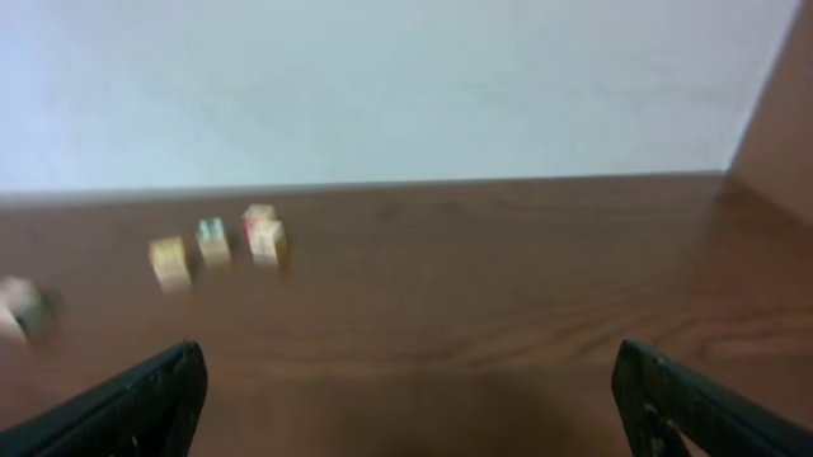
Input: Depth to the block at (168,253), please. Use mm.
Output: 427 mm.
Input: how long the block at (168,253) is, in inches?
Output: 2.1 in.
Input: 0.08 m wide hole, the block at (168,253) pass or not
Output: Yes.
